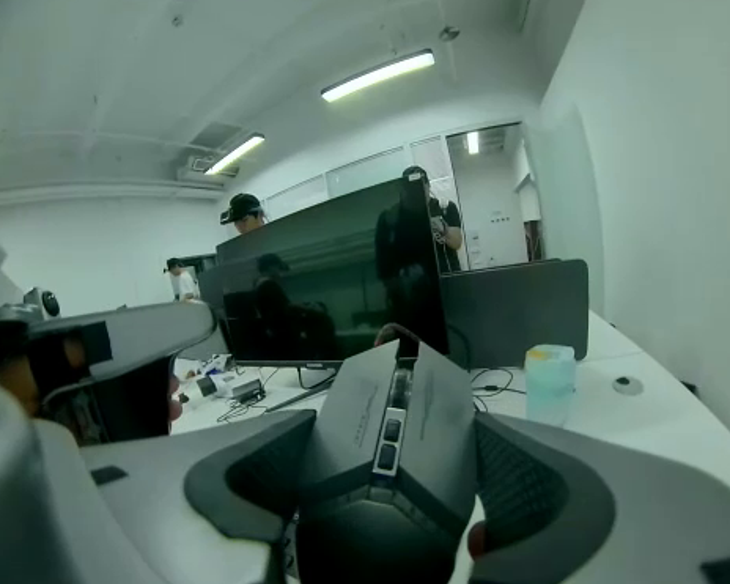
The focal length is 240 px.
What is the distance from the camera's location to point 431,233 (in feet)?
1.331

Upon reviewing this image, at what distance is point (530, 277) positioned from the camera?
42.1 cm

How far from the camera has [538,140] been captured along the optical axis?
2.013 meters

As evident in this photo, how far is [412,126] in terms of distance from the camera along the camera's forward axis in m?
2.565

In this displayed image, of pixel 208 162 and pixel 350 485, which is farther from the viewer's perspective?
pixel 208 162

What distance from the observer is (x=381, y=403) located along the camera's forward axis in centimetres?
9.8

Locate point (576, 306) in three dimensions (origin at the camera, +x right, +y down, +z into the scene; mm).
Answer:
(446, 28, 386)

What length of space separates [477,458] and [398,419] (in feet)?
0.134

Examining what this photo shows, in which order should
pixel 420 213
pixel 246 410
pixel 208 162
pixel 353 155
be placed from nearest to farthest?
pixel 420 213 → pixel 246 410 → pixel 353 155 → pixel 208 162

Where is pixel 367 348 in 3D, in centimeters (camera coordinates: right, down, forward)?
(0.4, 11.7, 48.3)

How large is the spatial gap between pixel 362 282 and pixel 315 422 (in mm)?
381

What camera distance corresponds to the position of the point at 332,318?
508 mm

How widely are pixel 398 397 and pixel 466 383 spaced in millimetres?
35

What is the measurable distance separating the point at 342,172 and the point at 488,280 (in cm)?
315.3

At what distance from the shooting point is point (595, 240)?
1.413m

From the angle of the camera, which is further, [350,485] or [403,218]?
[403,218]

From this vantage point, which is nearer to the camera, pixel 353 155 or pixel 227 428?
pixel 227 428

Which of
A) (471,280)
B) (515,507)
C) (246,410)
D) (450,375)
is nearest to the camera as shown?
(515,507)

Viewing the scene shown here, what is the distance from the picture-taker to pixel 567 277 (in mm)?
386

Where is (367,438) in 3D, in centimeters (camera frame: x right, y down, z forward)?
(0.0, 5.9, 8.6)

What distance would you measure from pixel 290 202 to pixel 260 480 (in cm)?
389.9

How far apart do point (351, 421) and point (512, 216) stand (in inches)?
130.82

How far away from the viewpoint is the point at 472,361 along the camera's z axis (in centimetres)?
52.0
